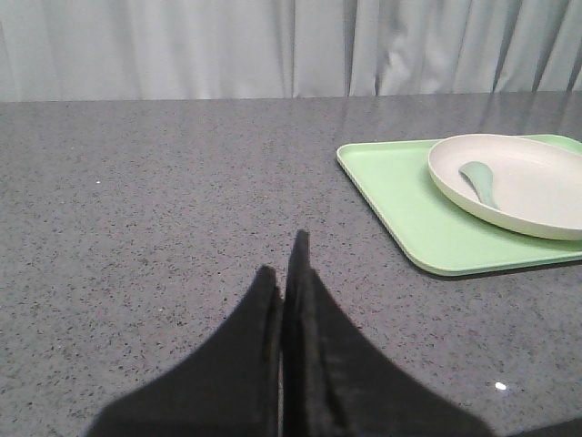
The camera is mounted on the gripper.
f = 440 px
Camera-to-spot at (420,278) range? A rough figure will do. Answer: 398 millimeters
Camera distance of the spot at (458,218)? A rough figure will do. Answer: 486 millimeters
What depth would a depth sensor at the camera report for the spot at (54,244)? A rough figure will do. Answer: 412 millimeters
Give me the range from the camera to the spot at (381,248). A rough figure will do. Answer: 432 millimeters
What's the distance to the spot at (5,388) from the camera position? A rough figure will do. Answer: 285 millimeters
